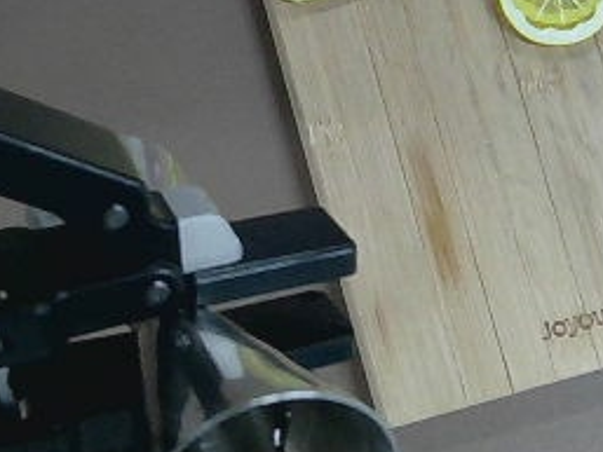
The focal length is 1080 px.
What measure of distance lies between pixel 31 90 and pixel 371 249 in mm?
182

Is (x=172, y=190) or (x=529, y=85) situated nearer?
(x=172, y=190)

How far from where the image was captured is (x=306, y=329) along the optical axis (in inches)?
9.99

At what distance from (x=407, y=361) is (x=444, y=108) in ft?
0.405

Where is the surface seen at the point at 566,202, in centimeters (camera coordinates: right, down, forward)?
(12.9, -1.1, 52.7)

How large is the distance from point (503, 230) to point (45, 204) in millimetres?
347

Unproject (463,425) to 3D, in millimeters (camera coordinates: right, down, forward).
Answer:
(78, 97, 528)

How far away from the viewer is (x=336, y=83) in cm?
52.3

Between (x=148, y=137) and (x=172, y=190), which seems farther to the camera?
(x=148, y=137)

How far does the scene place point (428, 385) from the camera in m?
0.512

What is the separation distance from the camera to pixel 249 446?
219 millimetres

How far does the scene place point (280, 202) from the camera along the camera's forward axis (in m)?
0.531

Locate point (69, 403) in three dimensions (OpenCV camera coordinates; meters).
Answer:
(-0.049, 0.038, 0.229)

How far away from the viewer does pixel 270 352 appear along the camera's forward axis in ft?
0.672

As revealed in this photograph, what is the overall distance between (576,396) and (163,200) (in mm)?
361

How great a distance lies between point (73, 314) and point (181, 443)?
47mm

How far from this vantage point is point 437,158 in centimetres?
52.4

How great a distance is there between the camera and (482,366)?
1.689ft

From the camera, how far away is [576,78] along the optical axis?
0.534 m
